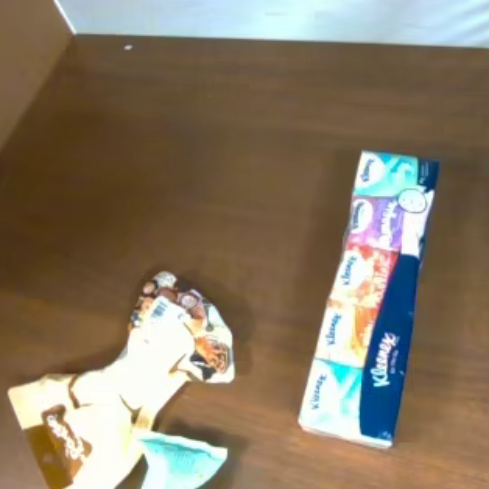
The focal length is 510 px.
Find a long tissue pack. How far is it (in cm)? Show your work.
Location: (352, 397)
Endpoints: (332, 289), (413, 305)
Apparent size = sqrt((413 - 332)^2 + (305 - 289)^2) = 83 px
Physical size ≈ 6.8 cm
Depth = focal length * physical size / apparent size = 510 * 6.8 / 83 = 41.8 cm
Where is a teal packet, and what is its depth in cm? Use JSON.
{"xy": [187, 460], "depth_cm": 42.9}
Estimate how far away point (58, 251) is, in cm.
59.2
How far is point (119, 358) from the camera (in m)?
0.490
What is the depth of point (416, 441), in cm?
42.3
